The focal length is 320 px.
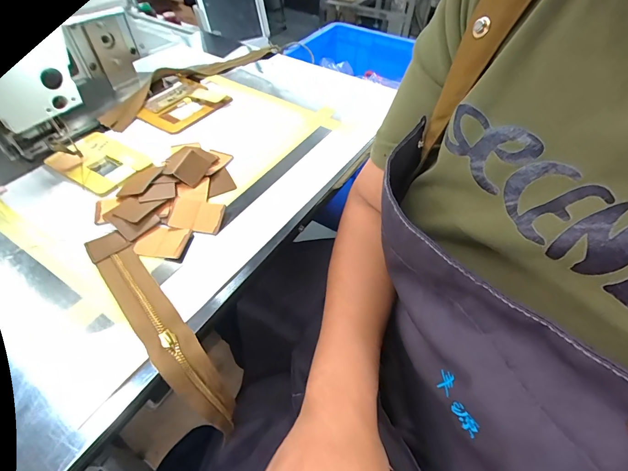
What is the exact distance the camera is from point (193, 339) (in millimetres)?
261

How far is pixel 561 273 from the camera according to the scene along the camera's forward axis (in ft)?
0.50

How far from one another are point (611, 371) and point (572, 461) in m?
0.05

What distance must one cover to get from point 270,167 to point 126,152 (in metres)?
0.17

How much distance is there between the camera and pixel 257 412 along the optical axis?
1.454 ft

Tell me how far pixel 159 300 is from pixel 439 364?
0.22 metres

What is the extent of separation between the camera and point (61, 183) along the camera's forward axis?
0.36 m

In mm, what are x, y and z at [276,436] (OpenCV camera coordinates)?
(-44, 237, 382)

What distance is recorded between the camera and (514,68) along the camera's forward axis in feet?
0.57

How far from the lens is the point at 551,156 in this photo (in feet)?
0.53

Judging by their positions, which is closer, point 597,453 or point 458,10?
point 597,453

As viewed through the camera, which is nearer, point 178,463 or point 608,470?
point 608,470

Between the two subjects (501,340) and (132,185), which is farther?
(132,185)

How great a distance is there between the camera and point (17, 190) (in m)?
0.35

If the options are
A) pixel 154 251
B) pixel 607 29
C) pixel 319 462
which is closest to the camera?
pixel 607 29

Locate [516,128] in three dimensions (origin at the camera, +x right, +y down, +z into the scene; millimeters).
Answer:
(108, -57, 173)

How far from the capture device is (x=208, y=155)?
385 millimetres

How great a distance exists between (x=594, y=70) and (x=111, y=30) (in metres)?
0.53

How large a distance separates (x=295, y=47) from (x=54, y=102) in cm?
61.5

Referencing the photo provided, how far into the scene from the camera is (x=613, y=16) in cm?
14.2

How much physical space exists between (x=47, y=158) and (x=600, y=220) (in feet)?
1.68

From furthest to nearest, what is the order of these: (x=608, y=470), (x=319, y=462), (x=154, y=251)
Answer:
(x=154, y=251), (x=319, y=462), (x=608, y=470)

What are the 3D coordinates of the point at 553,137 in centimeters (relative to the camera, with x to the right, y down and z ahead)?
(11.9, -4.9, 16.2)
